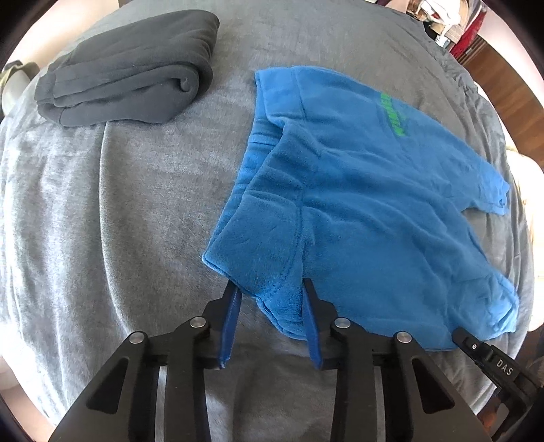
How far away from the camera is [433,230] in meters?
0.16

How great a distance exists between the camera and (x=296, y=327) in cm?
12.0

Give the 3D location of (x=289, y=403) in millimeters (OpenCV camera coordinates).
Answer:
(14, 121, 112)

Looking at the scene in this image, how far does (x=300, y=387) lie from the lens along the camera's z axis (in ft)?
0.39

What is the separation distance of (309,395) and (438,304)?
15.2cm

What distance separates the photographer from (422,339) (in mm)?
131

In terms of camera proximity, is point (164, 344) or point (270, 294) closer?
point (164, 344)

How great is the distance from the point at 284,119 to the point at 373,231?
124mm

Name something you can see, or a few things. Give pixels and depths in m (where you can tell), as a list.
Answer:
- grey blanket [119,221]: 0.126 m
- blue fleece pants [357,204]: 0.159 m
- folded dark grey garment [129,71]

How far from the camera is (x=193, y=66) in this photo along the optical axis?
0.14 meters

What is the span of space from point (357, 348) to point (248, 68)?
0.28 meters

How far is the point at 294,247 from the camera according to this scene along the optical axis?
0.13 metres

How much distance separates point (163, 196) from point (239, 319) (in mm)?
108

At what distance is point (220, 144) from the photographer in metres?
0.17

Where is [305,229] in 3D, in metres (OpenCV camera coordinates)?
(0.024, -0.002, 0.142)

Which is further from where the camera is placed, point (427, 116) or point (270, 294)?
point (427, 116)

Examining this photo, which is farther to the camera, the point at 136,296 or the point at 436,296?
the point at 436,296

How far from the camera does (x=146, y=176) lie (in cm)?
14.9
